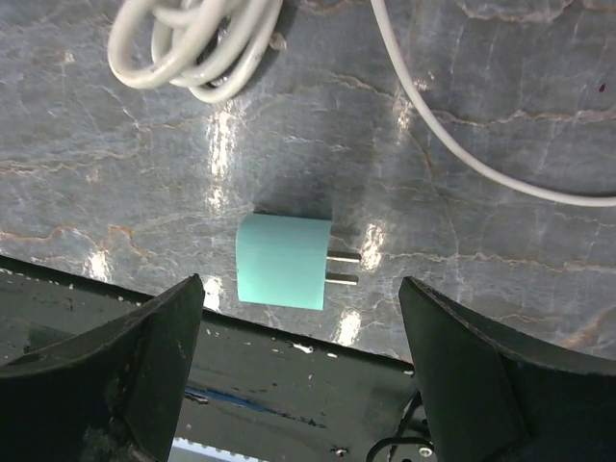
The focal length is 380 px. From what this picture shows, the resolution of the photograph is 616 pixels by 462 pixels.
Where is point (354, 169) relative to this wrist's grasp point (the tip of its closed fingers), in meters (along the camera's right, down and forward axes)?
(0.025, -0.050, 0.027)

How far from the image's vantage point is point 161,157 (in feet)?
0.612

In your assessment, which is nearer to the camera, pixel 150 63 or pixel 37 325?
pixel 150 63

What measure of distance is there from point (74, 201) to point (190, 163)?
75 millimetres

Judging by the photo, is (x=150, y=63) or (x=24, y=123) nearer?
(x=150, y=63)

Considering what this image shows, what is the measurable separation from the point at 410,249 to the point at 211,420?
0.609 ft

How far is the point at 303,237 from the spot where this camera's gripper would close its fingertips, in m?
0.029

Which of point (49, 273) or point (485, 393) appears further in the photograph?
point (49, 273)

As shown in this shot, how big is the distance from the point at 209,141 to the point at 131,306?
0.395ft

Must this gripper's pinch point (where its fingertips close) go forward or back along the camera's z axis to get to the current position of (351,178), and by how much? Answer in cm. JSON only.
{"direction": "forward", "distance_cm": 2.9}

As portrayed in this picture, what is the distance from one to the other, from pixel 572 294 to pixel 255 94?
0.183 metres

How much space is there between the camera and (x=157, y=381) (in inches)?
4.02

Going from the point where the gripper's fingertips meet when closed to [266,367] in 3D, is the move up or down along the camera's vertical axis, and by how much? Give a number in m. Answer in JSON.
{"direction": "down", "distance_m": 0.064}

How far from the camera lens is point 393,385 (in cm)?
22.7

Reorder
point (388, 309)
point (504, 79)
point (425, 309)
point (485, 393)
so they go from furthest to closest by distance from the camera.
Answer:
point (388, 309) → point (504, 79) → point (425, 309) → point (485, 393)

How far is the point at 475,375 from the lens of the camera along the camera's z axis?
0.269 feet

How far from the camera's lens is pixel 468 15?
143mm

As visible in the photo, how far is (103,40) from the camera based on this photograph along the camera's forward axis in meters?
0.166

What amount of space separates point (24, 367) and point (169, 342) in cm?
4.8

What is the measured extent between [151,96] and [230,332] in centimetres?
13.8

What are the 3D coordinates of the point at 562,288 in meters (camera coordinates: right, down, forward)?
(0.129, 0.028, 0.187)

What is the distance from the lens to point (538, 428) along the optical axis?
0.201 feet

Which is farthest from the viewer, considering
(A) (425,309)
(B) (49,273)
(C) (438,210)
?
(B) (49,273)

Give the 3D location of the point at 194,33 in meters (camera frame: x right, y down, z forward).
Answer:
(-0.036, -0.065, 0.121)

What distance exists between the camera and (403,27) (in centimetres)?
14.8

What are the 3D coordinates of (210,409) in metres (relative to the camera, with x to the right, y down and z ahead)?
(-0.066, 0.122, 0.257)

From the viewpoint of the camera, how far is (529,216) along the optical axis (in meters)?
0.173
